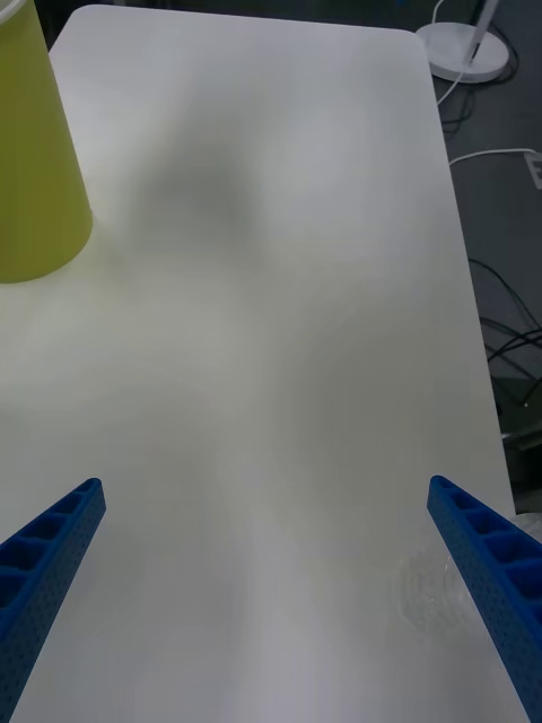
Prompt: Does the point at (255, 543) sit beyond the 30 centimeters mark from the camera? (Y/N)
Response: Y

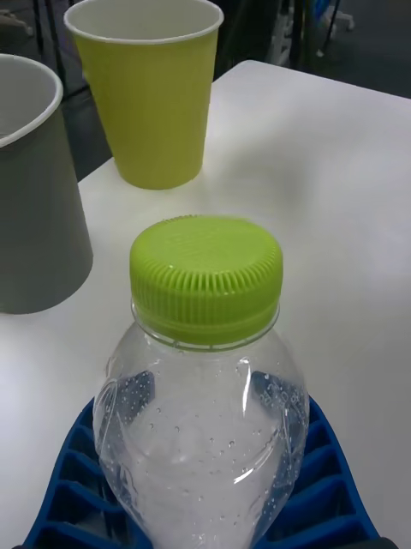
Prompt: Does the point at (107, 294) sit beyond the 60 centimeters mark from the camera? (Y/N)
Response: N

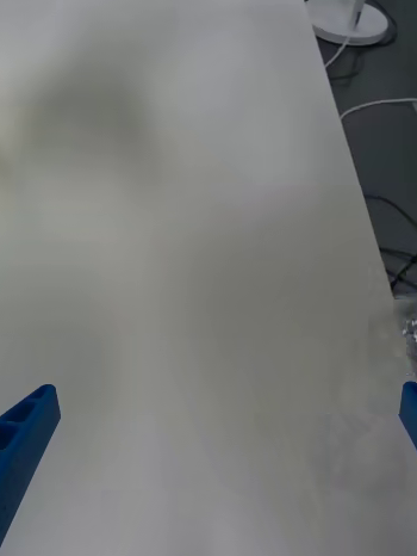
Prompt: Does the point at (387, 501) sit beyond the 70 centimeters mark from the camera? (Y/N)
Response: N

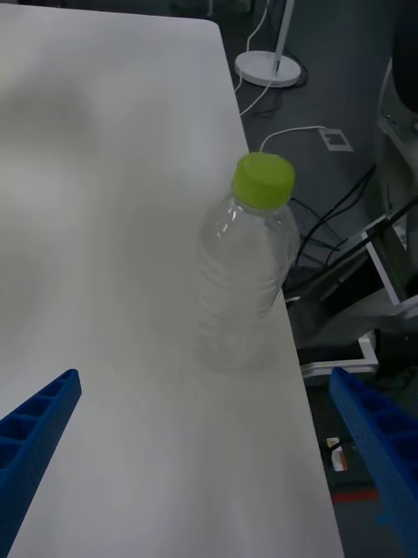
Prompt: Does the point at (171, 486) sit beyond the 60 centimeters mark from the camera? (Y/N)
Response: N

